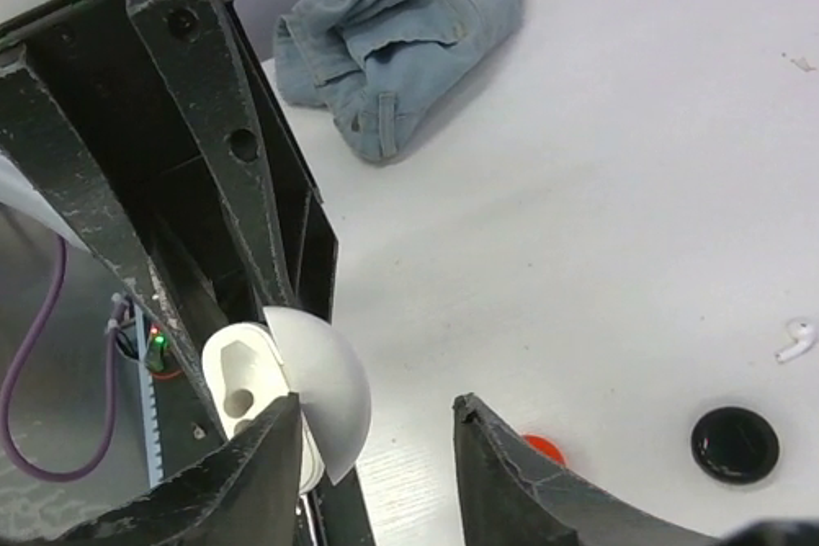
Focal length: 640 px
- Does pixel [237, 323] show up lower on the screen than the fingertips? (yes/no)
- no
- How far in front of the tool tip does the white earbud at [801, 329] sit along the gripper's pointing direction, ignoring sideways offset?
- about 18.1 cm
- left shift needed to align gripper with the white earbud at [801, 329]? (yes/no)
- no
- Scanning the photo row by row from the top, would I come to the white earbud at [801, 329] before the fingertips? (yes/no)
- yes
